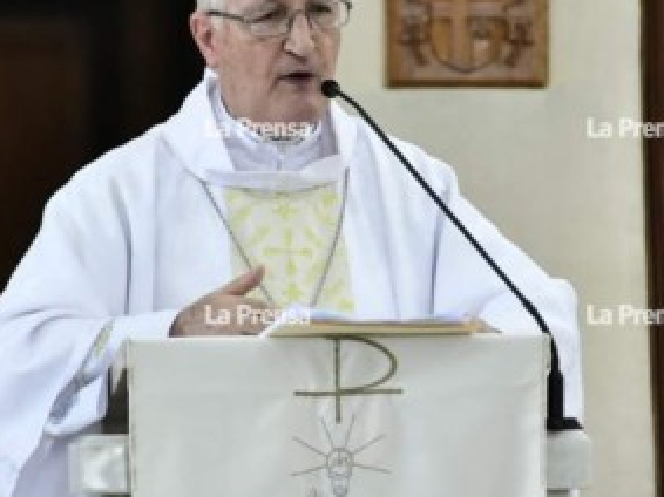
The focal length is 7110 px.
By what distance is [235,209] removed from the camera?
1275cm

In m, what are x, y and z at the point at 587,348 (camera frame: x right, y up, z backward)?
(0.49, -0.19, -13.50)

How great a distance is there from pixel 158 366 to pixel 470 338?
0.51 metres

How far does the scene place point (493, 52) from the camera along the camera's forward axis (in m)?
13.6

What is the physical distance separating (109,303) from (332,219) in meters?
0.73

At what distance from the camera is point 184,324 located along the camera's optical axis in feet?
36.9

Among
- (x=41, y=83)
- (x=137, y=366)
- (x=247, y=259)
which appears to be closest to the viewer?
(x=137, y=366)

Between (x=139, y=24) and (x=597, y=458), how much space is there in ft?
20.4

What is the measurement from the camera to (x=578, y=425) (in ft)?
36.6

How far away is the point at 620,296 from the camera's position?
13550mm

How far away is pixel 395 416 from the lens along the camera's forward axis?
10875mm

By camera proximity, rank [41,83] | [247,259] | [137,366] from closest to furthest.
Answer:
[137,366], [247,259], [41,83]

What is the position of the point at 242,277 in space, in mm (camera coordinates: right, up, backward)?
(-139, -46, -11088)

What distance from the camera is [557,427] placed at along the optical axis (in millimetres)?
11052

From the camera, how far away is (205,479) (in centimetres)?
1076

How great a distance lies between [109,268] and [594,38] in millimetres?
1725

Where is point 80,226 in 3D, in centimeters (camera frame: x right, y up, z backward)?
(-43, 4, -1219)

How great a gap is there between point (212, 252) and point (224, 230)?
82 mm

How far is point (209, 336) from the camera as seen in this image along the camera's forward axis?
10948mm

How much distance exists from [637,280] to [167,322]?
229 cm

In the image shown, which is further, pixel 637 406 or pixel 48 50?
pixel 48 50

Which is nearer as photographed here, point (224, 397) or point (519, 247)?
point (224, 397)

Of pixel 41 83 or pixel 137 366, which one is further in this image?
pixel 41 83
